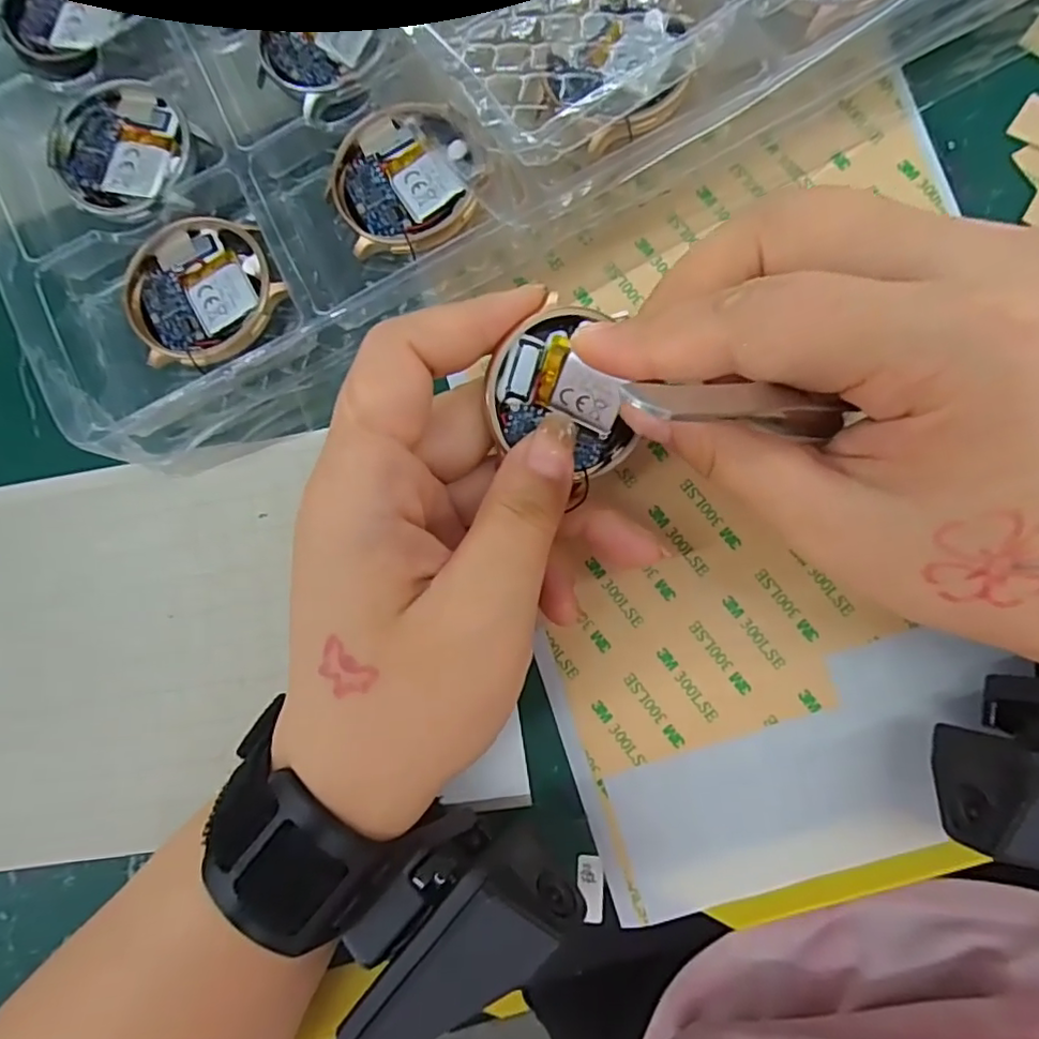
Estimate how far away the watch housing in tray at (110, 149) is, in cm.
20.1
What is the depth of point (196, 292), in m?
0.19
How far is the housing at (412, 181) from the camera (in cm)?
19.1
